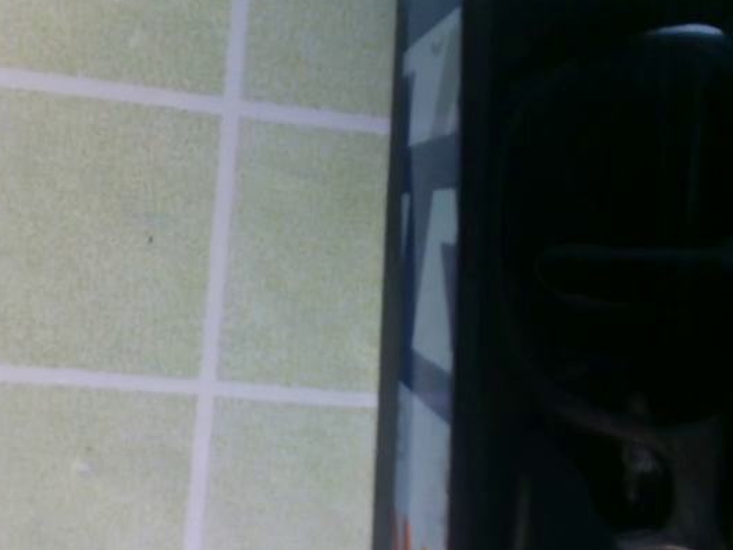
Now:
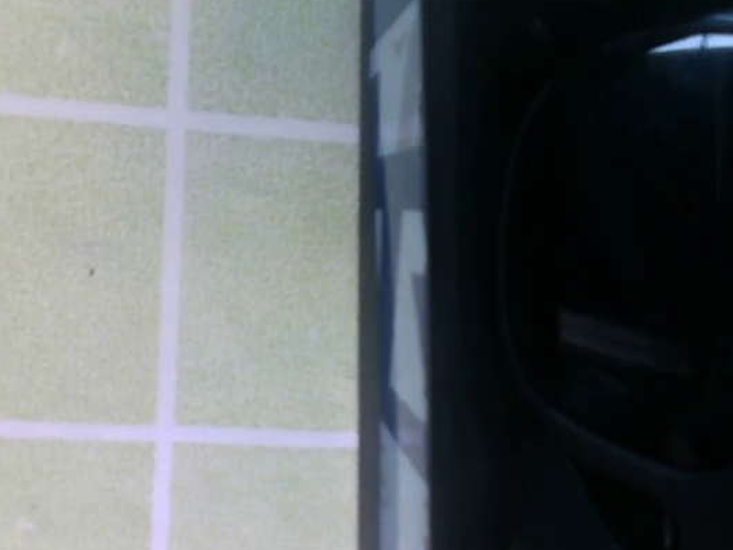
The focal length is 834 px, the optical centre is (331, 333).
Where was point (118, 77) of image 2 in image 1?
[182, 67]
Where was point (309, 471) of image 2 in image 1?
[333, 426]
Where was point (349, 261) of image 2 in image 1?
[377, 239]
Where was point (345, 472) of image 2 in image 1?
[365, 429]
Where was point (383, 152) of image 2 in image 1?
[412, 142]
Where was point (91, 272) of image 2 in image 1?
[149, 239]
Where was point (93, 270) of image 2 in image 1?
[152, 238]
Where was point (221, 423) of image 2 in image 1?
[258, 380]
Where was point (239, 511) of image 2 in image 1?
[270, 460]
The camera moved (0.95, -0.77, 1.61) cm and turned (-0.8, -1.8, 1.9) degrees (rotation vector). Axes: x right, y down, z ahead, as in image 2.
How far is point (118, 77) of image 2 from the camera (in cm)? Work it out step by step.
Match in image 1: (182, 67)
Lens distortion: small
With the camera's turn undone = (182, 67) rotated by (0.8, 1.8, -1.9) degrees = (199, 60)
Shift in x = 199 - 118 = 81 px
Pixels from centre = 199 - 331 = -132 px
Depth = (focal length * move right - pixels from centre * move ahead) / shift = (834 * 0.95 - (-132) * 1.61) / 81 = (792.3 - (-212.52)) / 81 = 1004.82 / 81 = 12.4 cm
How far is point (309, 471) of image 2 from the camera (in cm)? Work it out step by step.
Match in image 1: (333, 426)
Lens distortion: small
With the camera's turn undone = (333, 426) rotated by (0.8, 1.8, -1.9) degrees = (362, 414)
Shift in y = 414 - 471 = -57 px
Pixels from centre = 414 - 333 = 81 px
Depth = (focal length * move down - pixels from centre * move ahead) / shift = (834 * (-0.77) - 81 * 1.61) / (-57) = (-642.18 - 130.41) / (-57) = -772.59 / (-57) = 13.6 cm
